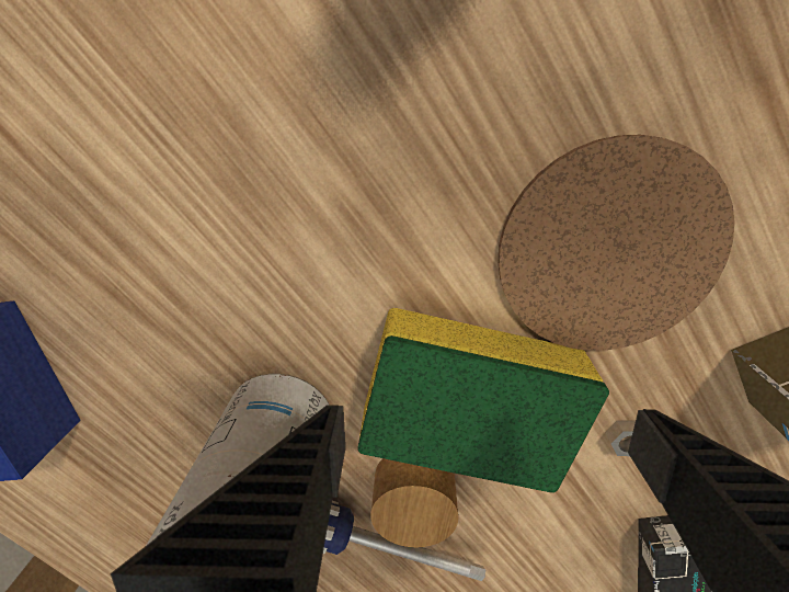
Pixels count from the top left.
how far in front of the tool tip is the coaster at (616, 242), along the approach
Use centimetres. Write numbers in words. eight centimetres
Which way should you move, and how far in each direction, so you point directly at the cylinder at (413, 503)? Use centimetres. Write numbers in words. two centimetres to the left, ten centimetres down
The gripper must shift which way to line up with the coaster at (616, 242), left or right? right
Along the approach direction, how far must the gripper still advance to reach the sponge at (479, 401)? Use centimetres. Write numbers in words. six centimetres
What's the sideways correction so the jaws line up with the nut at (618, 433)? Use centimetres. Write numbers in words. eight centimetres to the right
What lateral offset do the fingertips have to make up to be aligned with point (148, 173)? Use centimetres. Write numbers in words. thirteen centimetres to the left
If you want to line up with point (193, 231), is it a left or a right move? left
